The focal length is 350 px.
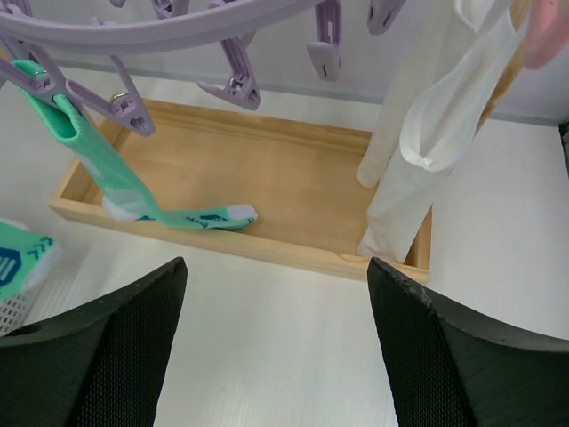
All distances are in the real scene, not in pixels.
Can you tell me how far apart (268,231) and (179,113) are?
27.2 cm

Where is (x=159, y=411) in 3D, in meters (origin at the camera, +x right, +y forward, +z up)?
(-0.158, 0.437, -0.247)

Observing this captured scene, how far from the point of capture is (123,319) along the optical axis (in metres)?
0.088

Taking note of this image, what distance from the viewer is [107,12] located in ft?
2.108

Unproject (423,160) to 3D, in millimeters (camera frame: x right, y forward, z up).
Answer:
(100, 250, 40)

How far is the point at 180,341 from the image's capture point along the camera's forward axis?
18.77 inches

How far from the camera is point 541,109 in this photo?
0.627 metres

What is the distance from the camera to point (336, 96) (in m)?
0.686

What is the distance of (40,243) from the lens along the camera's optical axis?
39.2 cm

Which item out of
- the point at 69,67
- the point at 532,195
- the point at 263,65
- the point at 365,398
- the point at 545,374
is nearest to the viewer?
the point at 545,374

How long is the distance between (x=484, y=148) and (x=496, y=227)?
0.158 metres

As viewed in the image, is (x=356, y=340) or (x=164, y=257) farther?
(x=164, y=257)

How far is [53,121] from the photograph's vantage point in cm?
23.8

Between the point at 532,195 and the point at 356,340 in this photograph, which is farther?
the point at 532,195

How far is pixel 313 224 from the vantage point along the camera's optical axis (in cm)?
54.8

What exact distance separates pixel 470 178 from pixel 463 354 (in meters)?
0.590

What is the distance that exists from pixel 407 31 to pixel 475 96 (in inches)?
17.17

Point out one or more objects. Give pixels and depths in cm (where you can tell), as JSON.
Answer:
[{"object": "long white cloth", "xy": [427, 133], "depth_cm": 23.7}, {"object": "peg", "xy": [125, 107]}, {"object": "wooden tray", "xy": [293, 178], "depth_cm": 58.8}]
